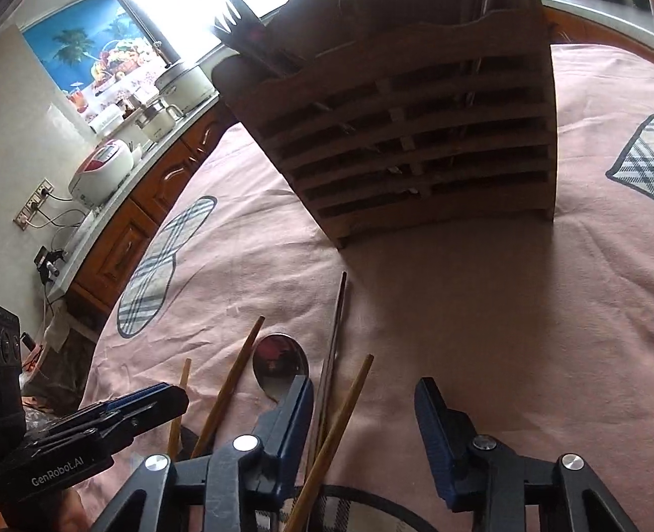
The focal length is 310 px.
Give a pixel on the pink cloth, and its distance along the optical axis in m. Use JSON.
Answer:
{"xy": [581, 337], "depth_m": 0.094}

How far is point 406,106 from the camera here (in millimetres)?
119

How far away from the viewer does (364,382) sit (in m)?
0.133

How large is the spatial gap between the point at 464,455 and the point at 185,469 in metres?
0.079

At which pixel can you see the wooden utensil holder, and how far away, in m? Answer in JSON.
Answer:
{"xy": [405, 146], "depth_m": 0.135}

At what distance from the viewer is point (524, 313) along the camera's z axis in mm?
115

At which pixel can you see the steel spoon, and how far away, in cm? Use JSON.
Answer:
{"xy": [281, 362], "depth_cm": 14.7}

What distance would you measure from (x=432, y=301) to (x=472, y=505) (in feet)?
0.326

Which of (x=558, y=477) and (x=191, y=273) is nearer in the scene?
(x=558, y=477)

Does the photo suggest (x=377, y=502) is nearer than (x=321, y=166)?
Yes

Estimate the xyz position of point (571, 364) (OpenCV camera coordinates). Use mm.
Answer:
(97, 37, 90)

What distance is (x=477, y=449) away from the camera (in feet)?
0.216

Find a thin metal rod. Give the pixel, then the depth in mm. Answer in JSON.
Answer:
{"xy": [333, 342], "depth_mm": 155}

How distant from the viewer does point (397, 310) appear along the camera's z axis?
149 mm

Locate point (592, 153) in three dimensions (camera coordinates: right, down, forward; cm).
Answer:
(18.2, -8.9, 14.8)

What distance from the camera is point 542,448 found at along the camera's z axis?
0.078m

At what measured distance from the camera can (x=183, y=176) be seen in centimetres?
114.6

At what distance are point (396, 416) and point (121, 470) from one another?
0.792ft

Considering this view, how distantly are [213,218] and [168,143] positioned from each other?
1016mm

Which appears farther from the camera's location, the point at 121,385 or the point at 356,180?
the point at 121,385

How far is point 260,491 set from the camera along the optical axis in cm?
6.1
